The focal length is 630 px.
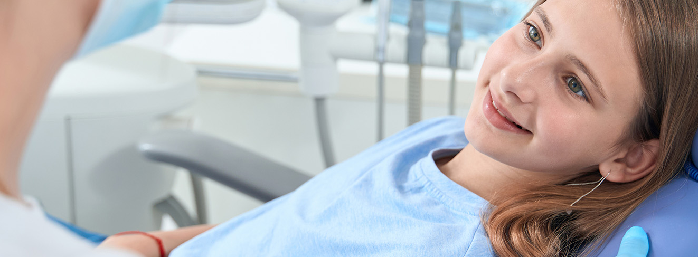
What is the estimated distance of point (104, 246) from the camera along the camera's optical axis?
36.1 inches

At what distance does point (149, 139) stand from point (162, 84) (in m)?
0.19

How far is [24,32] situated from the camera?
1.32 ft

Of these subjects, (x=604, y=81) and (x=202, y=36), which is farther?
(x=202, y=36)

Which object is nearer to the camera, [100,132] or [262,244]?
[262,244]

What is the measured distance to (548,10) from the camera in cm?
80

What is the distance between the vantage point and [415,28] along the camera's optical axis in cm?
122

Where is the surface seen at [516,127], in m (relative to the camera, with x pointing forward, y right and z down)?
(0.77, 0.21, 0.00)

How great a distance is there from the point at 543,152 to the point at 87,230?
1.01 m

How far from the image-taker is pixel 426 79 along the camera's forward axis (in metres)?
1.53

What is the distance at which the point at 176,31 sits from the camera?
6.16ft

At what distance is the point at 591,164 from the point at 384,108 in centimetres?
82

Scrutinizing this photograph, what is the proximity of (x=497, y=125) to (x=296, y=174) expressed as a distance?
43 centimetres

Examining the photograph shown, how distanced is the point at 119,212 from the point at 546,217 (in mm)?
965

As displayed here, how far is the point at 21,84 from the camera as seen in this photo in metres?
0.41

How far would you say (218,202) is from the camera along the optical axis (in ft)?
6.36

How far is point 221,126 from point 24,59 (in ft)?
4.63

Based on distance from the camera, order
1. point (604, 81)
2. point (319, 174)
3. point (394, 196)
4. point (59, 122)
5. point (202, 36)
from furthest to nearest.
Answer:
point (202, 36), point (59, 122), point (319, 174), point (394, 196), point (604, 81)

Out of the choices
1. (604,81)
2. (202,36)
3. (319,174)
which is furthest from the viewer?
(202,36)

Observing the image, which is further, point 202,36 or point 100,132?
point 202,36

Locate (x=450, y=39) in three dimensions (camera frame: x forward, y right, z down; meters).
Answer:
(1.19, 0.19, -0.17)

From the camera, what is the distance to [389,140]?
3.47 ft

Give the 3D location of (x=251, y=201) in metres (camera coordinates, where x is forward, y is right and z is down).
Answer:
(1.91, -0.29, 0.22)
